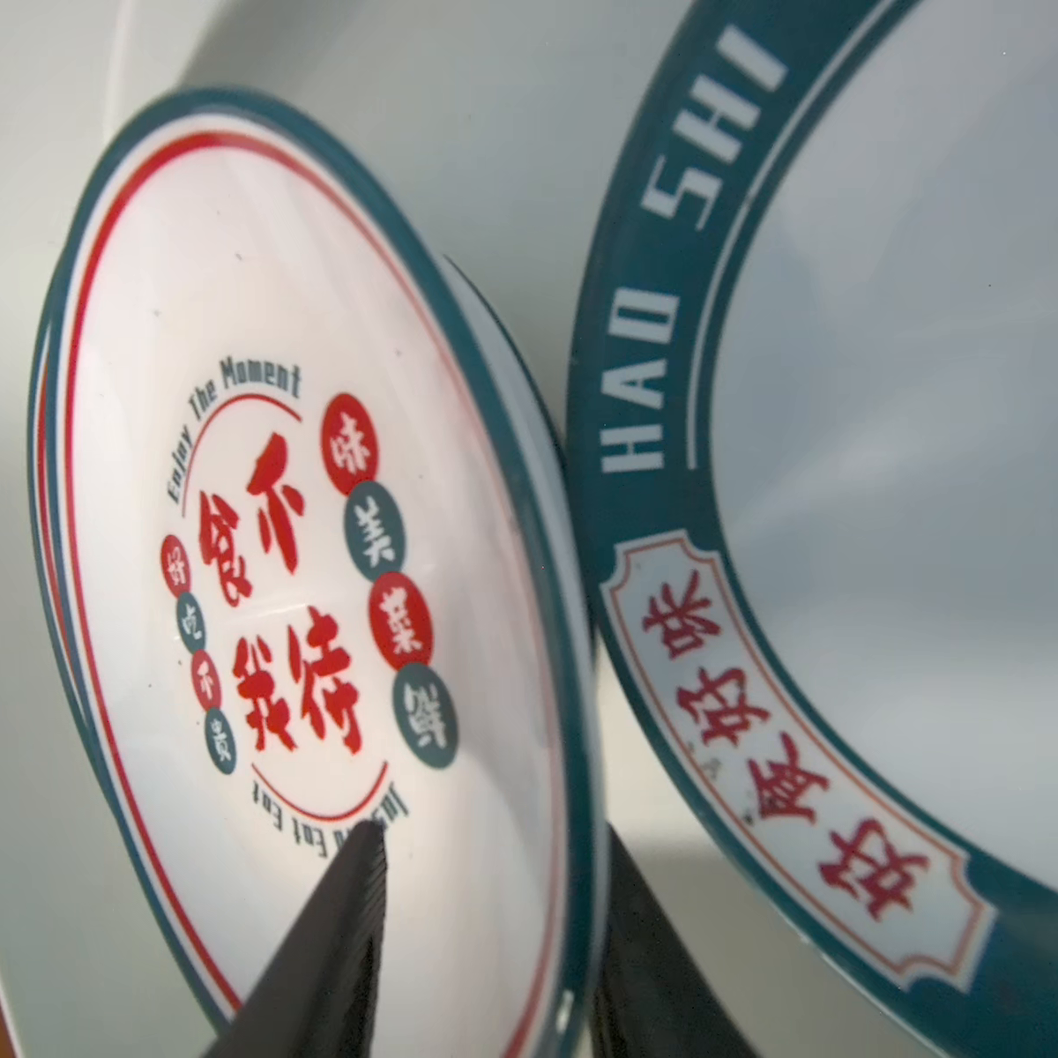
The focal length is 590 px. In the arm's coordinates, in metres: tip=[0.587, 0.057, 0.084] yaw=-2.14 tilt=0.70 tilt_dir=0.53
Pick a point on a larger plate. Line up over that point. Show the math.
Larger plate: at (960, 372)
Spot straight below the gripper: (525, 798)
Error right in the image ≈ 0.055 m
Error up in the image ≈ 0.070 m
Image right, in the arm's axes = (cos(yaw), sin(yaw)) = (cos(-2.14), sin(-2.14)) = (-0.539, -0.842)
Image up, in the arm's axes = (-sin(yaw), cos(yaw)) = (0.842, -0.539)
Move = error right × image right + error up × image up = 0.055 × (-0.539, -0.842) + 0.070 × (0.842, -0.539) = (0.029, -0.084) m
New position = tip + move = (0.587, 0.057) + (0.029, -0.084) = (0.616, -0.027) m
Length of the move = √(0.029² + (-0.084)²) = 0.089 m
Lined up to begin with (within 0.02 m)? 0.089 ≥ 0.02, so no
